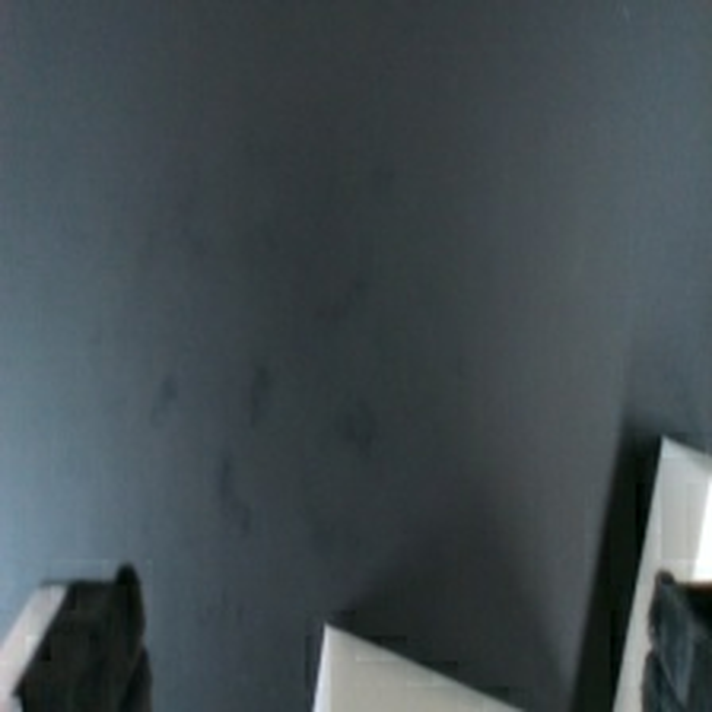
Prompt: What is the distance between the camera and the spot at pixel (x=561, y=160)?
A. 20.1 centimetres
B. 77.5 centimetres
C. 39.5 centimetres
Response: A

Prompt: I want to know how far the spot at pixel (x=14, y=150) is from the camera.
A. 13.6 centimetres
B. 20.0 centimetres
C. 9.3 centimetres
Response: B

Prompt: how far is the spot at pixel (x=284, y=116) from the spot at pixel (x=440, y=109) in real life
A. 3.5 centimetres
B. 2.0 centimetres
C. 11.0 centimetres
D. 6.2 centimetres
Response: D

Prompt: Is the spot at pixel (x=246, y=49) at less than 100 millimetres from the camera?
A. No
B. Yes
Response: A

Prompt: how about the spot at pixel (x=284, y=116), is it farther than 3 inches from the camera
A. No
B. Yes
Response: B

